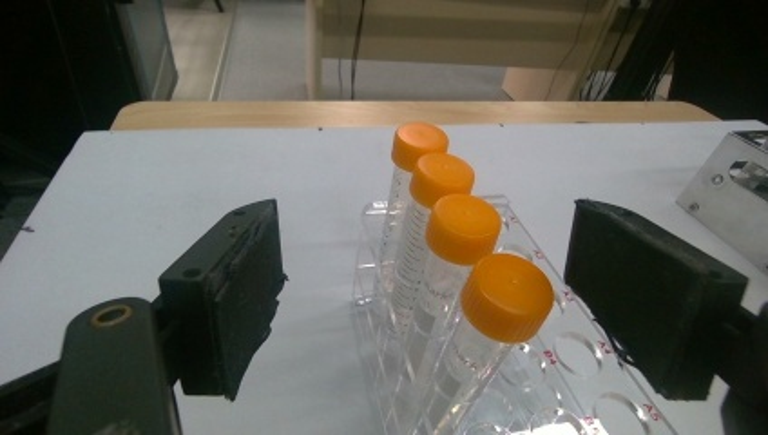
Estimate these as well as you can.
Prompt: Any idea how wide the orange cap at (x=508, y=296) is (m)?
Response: about 0.019 metres

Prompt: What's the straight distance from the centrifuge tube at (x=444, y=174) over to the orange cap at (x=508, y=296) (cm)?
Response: about 4.9 centimetres

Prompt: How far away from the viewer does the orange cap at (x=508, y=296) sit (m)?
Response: about 0.093 metres

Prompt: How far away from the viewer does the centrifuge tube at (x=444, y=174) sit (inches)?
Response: about 5.1 inches

